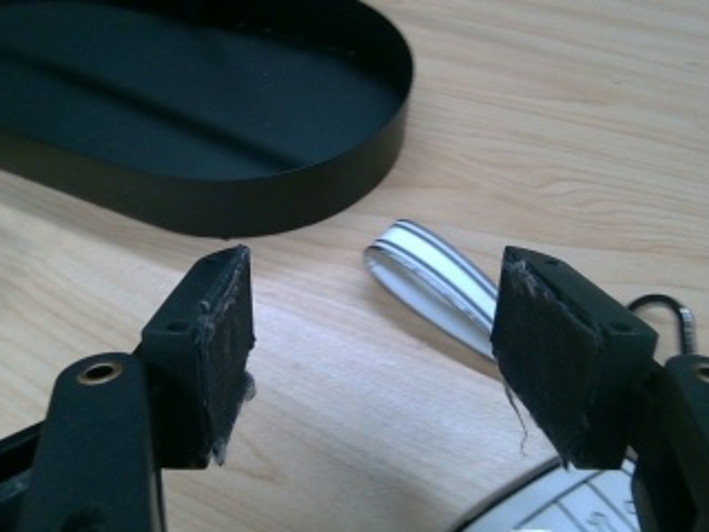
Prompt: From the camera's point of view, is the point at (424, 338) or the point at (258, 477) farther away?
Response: the point at (424, 338)

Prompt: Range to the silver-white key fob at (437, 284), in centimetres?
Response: 15.0 centimeters

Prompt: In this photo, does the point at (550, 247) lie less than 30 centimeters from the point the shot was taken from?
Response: yes

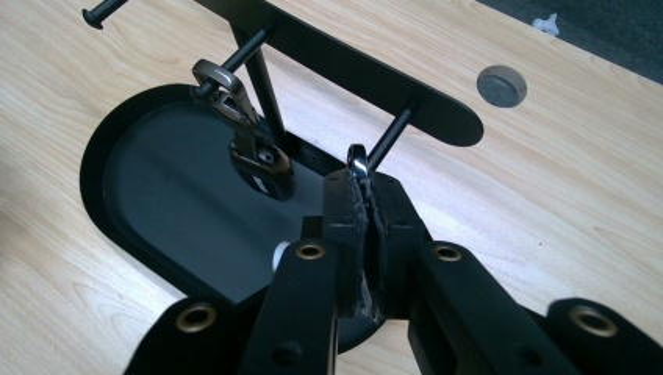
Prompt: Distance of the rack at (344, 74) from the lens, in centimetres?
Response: 13.0 centimeters

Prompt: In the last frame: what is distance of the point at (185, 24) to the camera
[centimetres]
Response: 36.9 centimeters

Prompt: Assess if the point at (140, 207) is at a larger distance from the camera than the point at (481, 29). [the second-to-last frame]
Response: no

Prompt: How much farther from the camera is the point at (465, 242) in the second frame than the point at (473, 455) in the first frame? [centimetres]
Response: 15.7 centimeters

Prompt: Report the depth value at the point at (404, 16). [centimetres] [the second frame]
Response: 36.8 centimeters

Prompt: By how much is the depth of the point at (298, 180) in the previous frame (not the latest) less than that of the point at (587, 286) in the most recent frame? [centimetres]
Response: 11.6 centimeters

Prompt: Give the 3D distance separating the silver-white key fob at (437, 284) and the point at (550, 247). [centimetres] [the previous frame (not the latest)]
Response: 6.4 centimeters

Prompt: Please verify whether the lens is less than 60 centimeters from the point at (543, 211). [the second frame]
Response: yes

